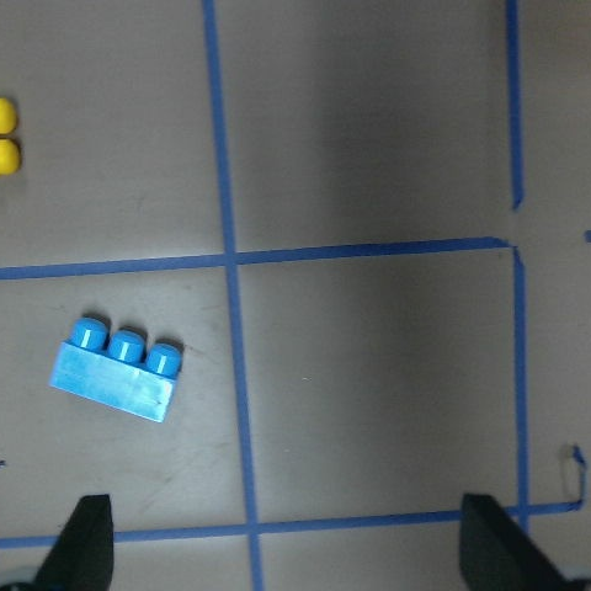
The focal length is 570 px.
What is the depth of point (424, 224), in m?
0.475
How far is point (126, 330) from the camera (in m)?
0.483
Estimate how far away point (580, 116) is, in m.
0.466
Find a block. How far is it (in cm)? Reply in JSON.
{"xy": [104, 374], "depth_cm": 45.7}
